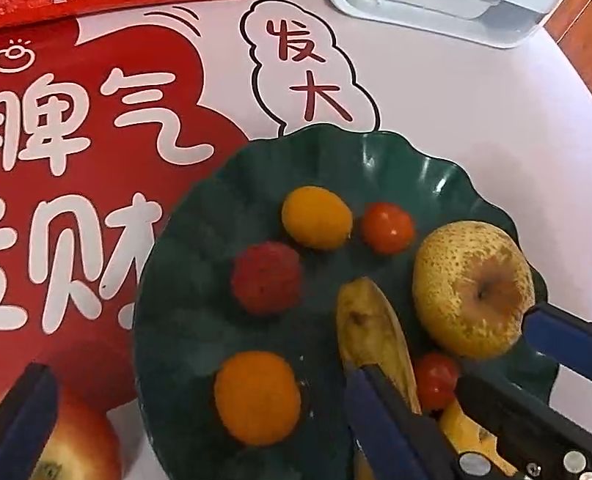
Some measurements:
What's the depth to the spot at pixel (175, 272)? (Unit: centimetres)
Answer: approximately 19.7 cm
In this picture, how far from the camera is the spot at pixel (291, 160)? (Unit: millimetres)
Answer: approximately 243 mm
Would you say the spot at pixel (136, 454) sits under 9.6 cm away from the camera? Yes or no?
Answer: no
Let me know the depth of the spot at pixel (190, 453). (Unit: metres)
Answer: approximately 0.166 m
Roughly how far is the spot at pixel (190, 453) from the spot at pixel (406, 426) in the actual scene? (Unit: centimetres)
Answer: approximately 11.0 cm
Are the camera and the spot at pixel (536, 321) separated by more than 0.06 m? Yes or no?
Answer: yes
